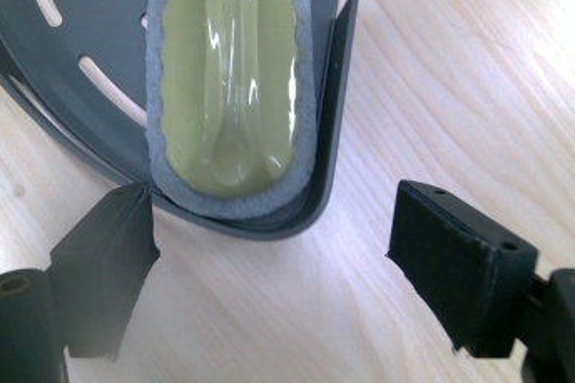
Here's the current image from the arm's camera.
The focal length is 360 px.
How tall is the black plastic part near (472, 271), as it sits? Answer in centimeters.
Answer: 11.8 cm
